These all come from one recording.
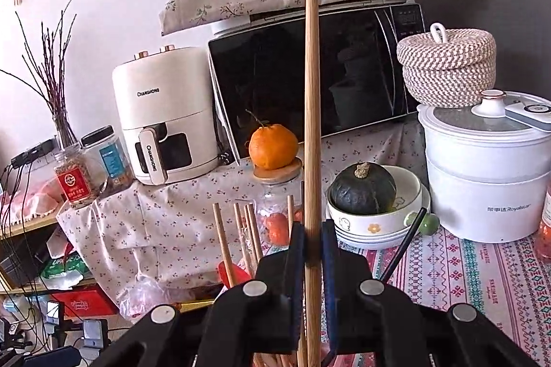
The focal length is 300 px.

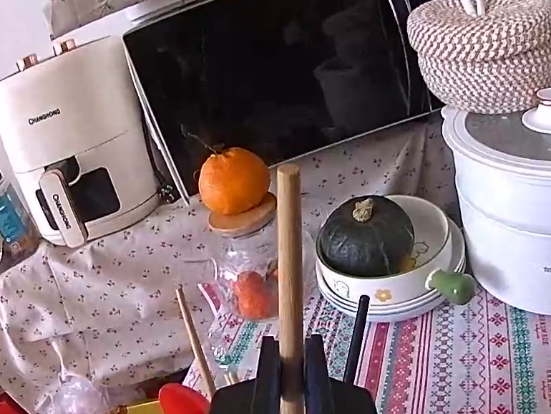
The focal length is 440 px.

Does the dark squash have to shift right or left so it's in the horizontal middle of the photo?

left

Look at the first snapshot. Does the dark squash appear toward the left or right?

right

